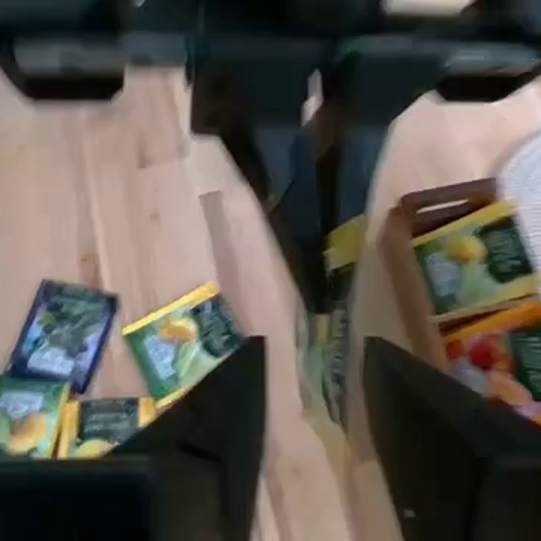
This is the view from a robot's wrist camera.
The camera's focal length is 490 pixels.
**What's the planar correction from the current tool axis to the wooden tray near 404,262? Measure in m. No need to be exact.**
0.08 m to the right, then 0.05 m down

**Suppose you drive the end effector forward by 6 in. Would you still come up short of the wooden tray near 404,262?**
yes

